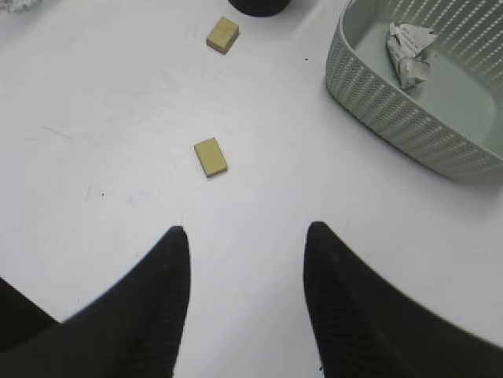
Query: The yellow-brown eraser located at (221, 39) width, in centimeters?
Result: 2.3 centimeters
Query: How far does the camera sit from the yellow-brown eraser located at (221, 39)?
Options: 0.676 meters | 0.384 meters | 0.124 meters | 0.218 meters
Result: 0.384 meters
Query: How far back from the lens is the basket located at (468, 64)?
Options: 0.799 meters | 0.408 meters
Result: 0.408 meters
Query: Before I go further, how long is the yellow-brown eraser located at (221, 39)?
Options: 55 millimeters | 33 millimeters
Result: 33 millimeters
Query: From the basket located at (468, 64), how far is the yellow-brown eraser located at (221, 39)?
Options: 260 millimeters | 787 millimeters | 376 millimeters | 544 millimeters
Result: 260 millimeters
